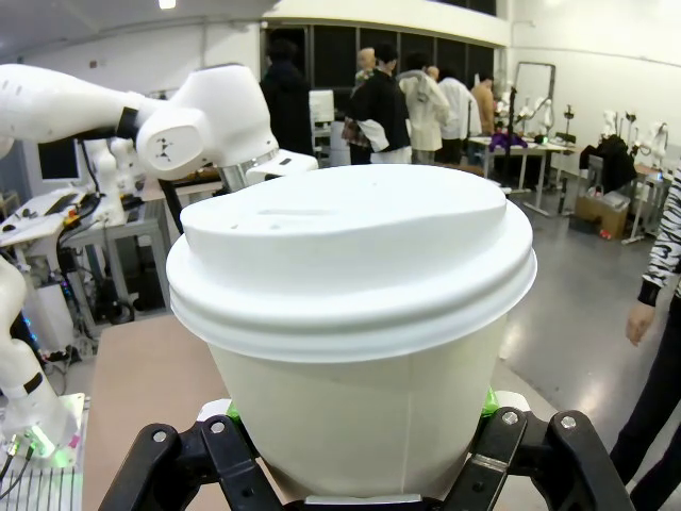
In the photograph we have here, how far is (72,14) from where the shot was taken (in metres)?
3.257

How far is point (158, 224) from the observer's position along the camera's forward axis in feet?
6.411

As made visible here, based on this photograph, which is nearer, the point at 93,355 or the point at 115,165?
the point at 115,165

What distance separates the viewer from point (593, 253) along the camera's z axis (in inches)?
126.57

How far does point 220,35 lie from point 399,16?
122.39 inches

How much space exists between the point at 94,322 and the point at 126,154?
115.7 centimetres

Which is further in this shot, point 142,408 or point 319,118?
point 319,118

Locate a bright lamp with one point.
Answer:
(167, 3)

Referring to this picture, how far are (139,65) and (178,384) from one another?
6161mm

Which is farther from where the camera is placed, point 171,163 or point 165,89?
point 165,89

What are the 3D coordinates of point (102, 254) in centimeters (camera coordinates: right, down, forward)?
(-168.2, -5.9, 237.5)

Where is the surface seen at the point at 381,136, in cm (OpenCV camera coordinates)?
(31.1, -97.6, 287.7)

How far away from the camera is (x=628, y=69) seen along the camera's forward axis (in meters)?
4.001

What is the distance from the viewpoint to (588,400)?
1650mm

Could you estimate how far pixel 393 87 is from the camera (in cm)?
281.0

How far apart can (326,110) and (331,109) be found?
0.075m

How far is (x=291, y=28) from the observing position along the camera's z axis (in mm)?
5581

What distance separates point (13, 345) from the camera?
55.1 cm
